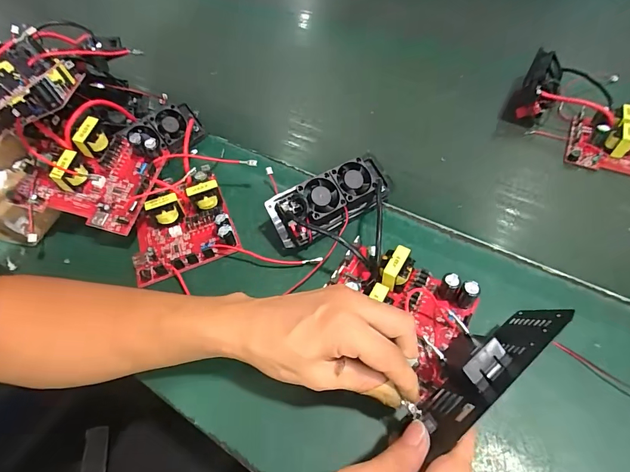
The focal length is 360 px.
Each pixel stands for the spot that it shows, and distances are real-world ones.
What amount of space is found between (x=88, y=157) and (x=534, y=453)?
49.1cm

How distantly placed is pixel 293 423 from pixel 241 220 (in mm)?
219

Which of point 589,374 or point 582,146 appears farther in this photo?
point 582,146

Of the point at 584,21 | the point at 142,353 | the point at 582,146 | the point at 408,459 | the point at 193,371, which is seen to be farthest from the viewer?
the point at 584,21

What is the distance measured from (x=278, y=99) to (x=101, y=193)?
53.08 inches

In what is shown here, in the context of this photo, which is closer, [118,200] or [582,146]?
[118,200]

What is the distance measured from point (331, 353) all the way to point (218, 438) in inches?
5.10

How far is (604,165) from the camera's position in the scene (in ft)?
1.46

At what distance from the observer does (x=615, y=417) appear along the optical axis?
27.1cm

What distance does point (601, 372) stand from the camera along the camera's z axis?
0.29m

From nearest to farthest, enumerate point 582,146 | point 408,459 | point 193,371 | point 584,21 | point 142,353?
point 408,459
point 142,353
point 193,371
point 582,146
point 584,21

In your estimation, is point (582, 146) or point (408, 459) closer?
point (408, 459)

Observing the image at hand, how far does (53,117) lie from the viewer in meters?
0.40

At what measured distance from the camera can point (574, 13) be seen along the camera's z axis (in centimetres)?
85.5

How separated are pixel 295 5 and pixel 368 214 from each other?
2.743ft

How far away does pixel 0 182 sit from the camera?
1.391 ft

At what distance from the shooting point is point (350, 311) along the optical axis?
0.782 feet

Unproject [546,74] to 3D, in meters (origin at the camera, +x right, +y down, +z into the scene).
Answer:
(0.313, -0.219, 0.487)

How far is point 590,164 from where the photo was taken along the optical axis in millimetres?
444

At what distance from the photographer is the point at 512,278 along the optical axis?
0.35 m

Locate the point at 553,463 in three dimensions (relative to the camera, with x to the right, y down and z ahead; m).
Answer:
(0.170, 0.163, 0.258)

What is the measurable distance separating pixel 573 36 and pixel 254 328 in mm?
1108

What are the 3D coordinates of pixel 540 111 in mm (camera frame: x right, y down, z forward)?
(308, -170, 494)
